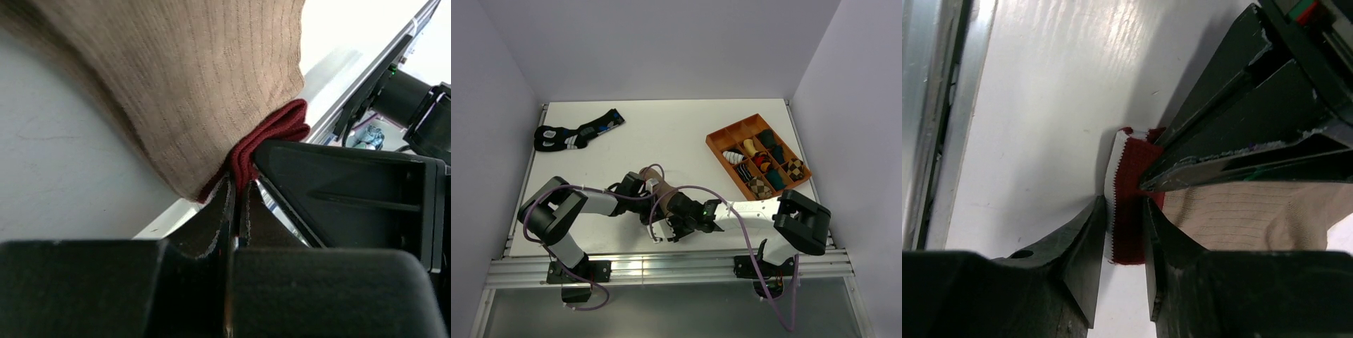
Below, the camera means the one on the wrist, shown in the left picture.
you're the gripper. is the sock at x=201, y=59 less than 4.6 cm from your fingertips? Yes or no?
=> No.
